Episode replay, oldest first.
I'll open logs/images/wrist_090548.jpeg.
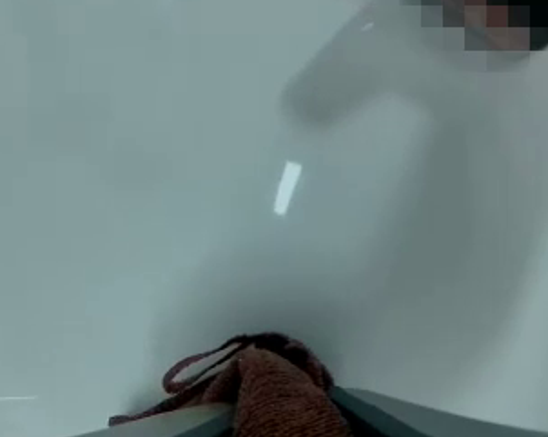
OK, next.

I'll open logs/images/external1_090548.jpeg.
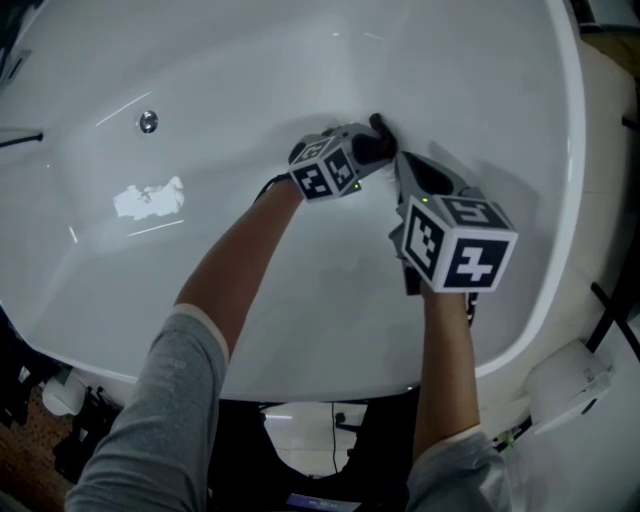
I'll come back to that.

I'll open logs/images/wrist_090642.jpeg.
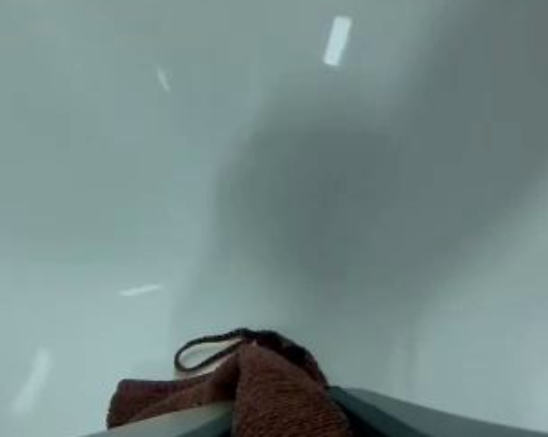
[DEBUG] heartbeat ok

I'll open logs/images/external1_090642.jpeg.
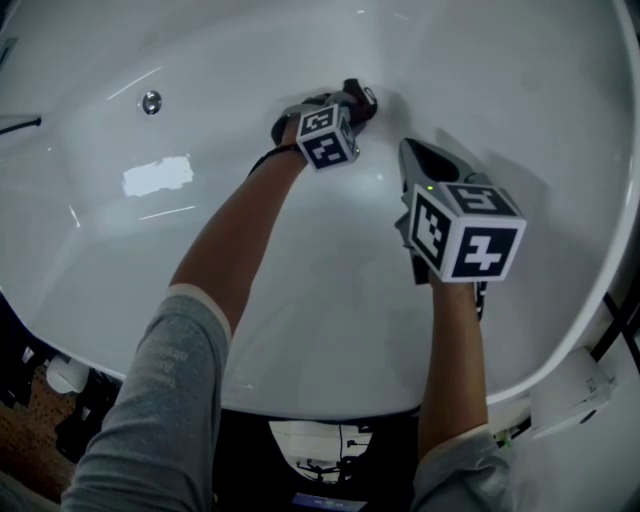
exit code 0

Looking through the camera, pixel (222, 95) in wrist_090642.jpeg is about seventeen centimetres away.
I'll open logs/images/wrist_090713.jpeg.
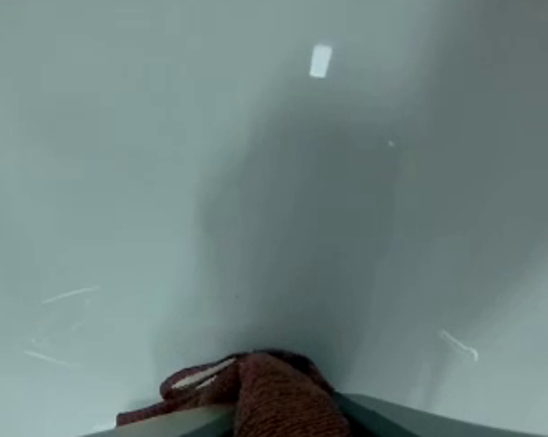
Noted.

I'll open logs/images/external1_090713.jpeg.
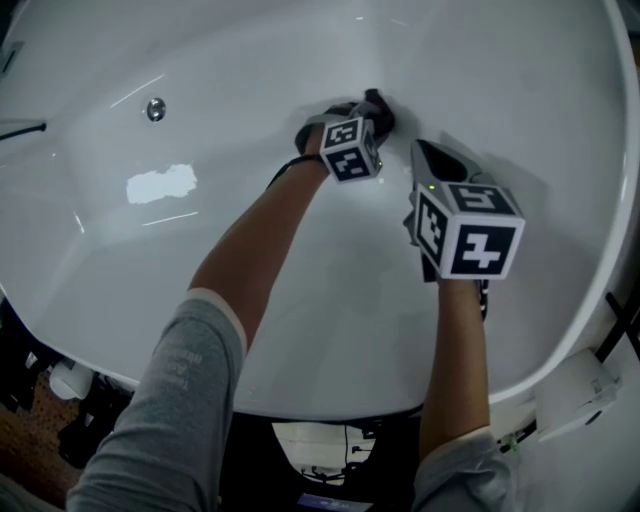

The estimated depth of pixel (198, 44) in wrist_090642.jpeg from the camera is seventeen centimetres.
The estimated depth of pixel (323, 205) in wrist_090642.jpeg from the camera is nineteen centimetres.
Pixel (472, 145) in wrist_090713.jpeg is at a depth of thirteen centimetres.
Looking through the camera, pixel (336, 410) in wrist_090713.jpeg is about eight centimetres away.
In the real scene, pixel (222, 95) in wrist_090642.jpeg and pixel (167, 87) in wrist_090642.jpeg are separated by four centimetres, point to point.
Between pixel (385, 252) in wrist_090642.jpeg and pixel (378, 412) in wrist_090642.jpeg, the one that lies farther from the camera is pixel (385, 252) in wrist_090642.jpeg.
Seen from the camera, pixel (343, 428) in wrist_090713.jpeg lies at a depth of seven centimetres.
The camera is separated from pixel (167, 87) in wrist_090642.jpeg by seventeen centimetres.
